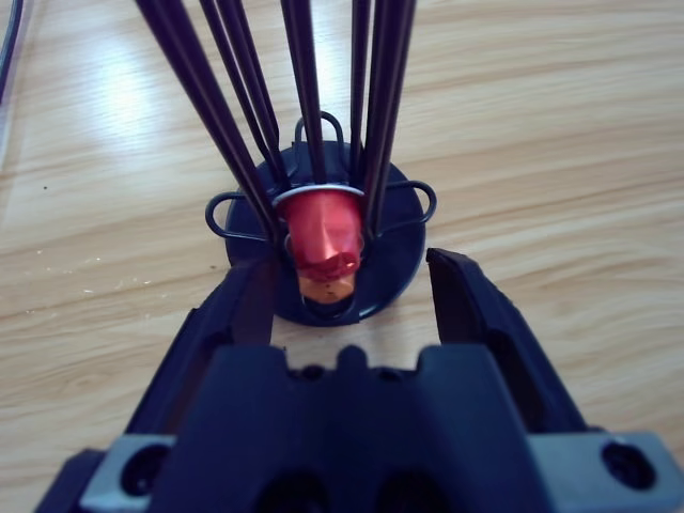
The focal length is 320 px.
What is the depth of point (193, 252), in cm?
17.9
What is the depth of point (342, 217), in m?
0.12
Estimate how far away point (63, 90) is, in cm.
20.8
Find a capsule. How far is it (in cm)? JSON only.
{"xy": [322, 244], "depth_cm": 11.2}
